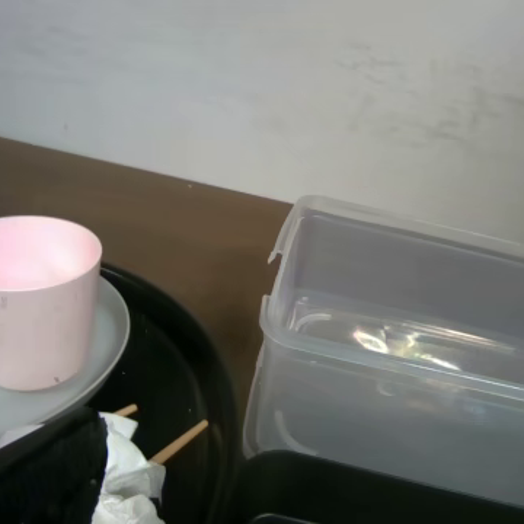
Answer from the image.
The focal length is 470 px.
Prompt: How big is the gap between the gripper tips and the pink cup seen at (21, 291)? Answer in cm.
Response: 20.9

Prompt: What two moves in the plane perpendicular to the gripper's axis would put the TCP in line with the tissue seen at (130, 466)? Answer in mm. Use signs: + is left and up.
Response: (+89, -99)

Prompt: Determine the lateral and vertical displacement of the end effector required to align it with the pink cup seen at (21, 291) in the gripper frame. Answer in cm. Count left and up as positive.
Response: (+15.5, -4.1)

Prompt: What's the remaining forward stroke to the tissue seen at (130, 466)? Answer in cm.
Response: 8.0

